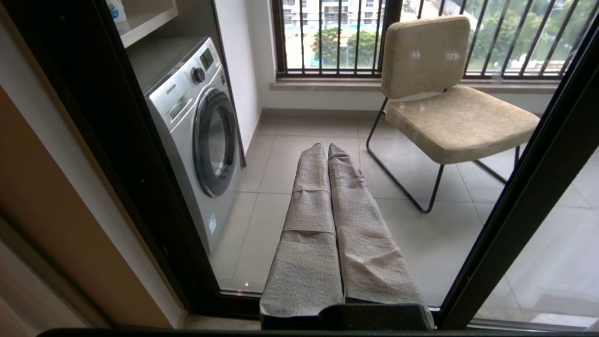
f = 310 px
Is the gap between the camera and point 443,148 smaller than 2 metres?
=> yes
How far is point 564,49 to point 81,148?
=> about 2.53 metres
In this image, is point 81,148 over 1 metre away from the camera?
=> no
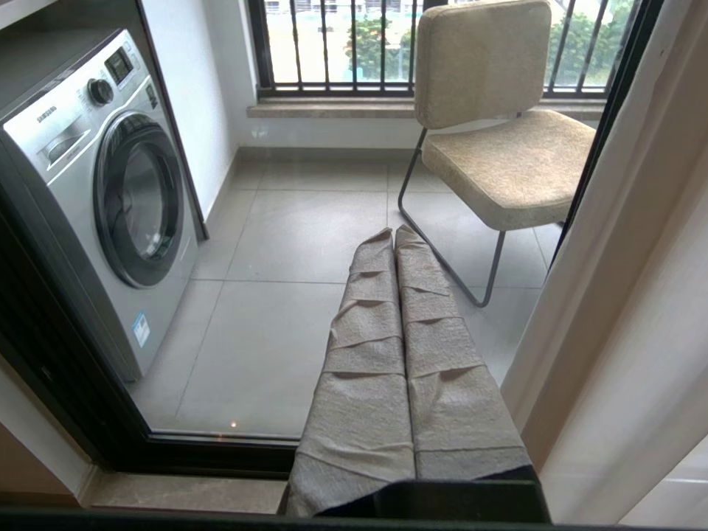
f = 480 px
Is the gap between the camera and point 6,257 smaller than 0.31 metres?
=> no
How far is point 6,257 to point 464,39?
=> about 1.39 metres
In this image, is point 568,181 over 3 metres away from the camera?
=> no
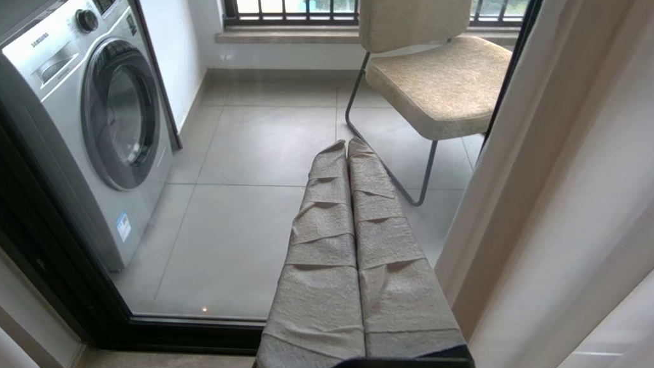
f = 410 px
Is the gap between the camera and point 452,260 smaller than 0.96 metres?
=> yes
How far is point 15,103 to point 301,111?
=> about 1.28 metres
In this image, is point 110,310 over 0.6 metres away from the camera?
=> yes
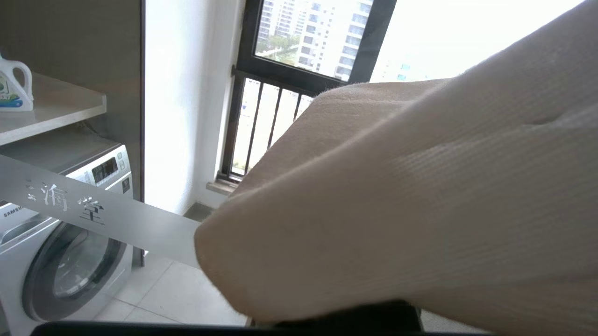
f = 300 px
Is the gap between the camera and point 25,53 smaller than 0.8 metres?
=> no
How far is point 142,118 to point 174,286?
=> about 0.91 metres
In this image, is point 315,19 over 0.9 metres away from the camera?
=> yes
